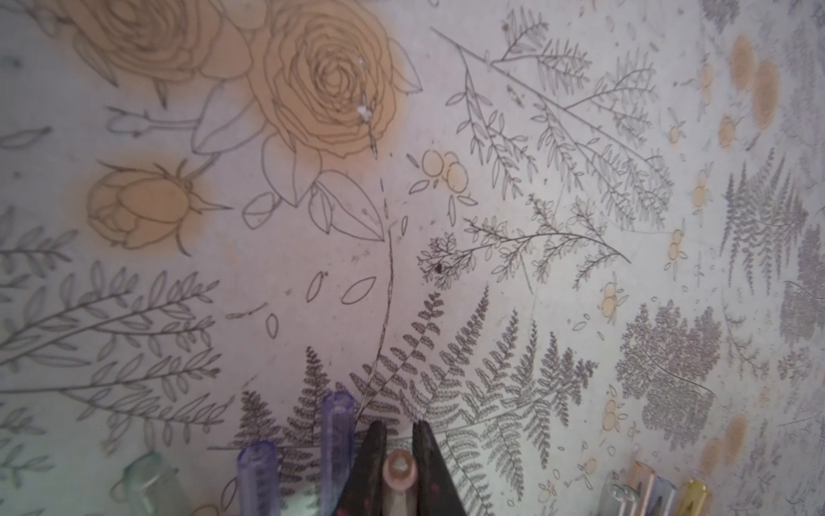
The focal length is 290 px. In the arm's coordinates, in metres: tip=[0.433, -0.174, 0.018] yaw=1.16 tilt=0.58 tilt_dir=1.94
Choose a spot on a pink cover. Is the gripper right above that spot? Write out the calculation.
Pink cover: at (398, 467)
Where the gripper would land: (396, 423)
Gap right in the picture ≈ -0.010 m
Gap up in the picture ≈ 0.005 m (as if seen from straight overhead; perspective puts the point's pixel below the landing spot)
Picture right, in the arm's axes = (cos(yaw), sin(yaw)) = (cos(1.16), sin(1.16)) = (0.399, 0.917)
Picture up, in the arm's axes = (-sin(yaw), cos(yaw)) = (-0.917, 0.399)
Move = gap right × picture right + gap up × picture up = -0.010 × (0.399, 0.917) + 0.005 × (-0.917, 0.399) = (-0.009, -0.007) m
Goal = tip + move = (0.433, -0.174) + (-0.009, -0.007) = (0.424, -0.181) m
Length of the move = √((-0.009)² + (-0.007)²) = 0.011 m
Lined up (within 0.02 m)? 0.011 < 0.02, so yes
